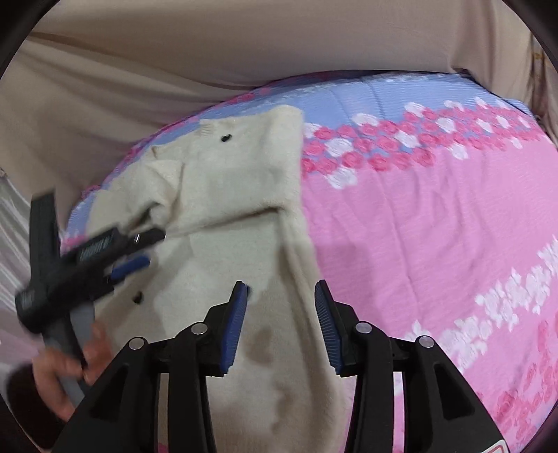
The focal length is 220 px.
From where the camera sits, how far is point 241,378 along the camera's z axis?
0.163 meters

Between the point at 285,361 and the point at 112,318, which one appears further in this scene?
the point at 112,318

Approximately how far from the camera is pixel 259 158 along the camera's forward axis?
271 mm

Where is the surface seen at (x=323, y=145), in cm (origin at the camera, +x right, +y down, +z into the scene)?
(6.0, -11.7, 27.4)

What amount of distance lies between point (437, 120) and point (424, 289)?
26.8 cm

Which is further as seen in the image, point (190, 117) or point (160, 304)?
point (190, 117)

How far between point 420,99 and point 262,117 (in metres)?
0.283

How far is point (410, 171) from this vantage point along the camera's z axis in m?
0.217

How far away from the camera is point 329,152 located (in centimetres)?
26.4

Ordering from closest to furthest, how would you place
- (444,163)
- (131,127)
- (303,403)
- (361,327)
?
(361,327)
(303,403)
(444,163)
(131,127)

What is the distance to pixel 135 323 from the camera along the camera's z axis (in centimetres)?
21.1

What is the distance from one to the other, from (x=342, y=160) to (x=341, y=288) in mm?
158

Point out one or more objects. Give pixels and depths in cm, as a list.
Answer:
- small cream fleece garment (237, 194): 25.9 cm

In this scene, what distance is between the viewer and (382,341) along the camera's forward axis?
2.61 inches

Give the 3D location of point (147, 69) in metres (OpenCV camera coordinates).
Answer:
(-0.279, -0.340, 0.289)

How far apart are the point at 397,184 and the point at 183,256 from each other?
0.267 m

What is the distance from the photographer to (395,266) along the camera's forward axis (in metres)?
0.180

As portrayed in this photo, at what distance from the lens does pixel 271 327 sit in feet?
0.602
